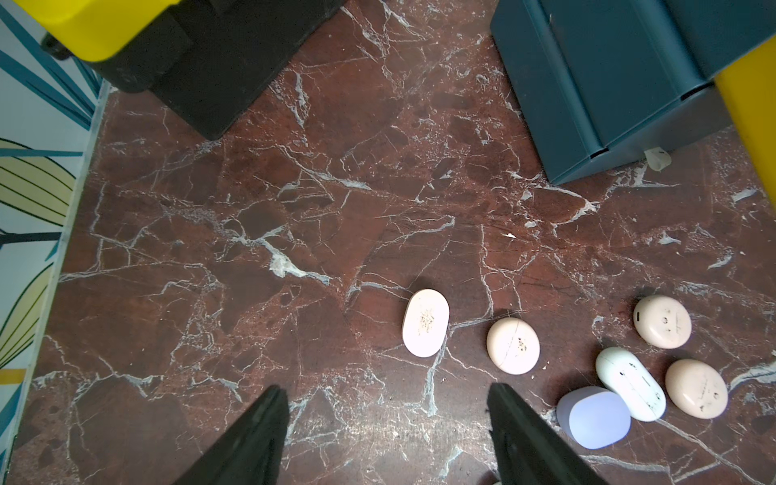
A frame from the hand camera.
Determine the axial distance between the fingertips and the lilac case at (594,415).
Options: 0.09m | 0.06m
Answer:
0.09m
alignment move for the lilac case at (594,415)?
Options: 0.19m to the right, then 0.16m down | 0.19m to the left, then 0.16m up | 0.19m to the right, then 0.16m up | 0.19m to the left, then 0.16m down
Answer:
0.19m to the right, then 0.16m down
